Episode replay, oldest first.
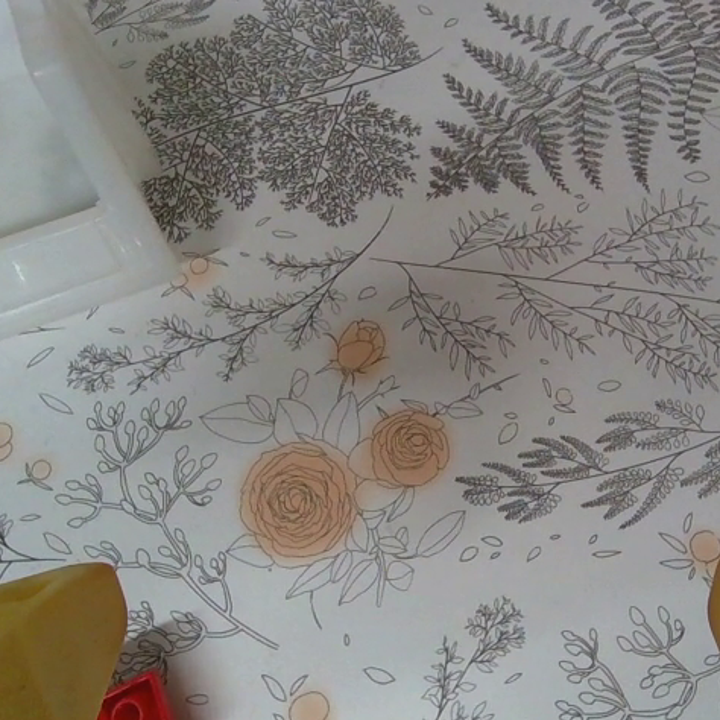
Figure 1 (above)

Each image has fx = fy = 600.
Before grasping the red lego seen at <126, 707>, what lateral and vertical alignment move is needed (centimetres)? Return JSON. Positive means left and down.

{"left_cm": 8.2, "down_cm": 8.8}

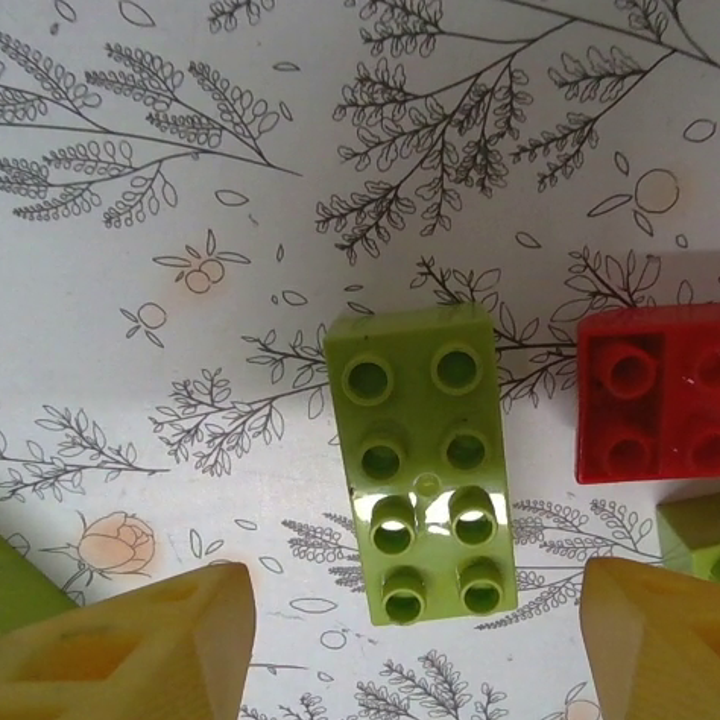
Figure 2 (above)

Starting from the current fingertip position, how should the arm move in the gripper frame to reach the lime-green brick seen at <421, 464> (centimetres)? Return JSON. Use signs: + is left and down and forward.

{"left_cm": -0.1, "down_cm": -0.5, "forward_cm": 2.7}

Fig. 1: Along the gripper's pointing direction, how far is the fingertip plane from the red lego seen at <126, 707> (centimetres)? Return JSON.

{"answer_cm": 4.1}

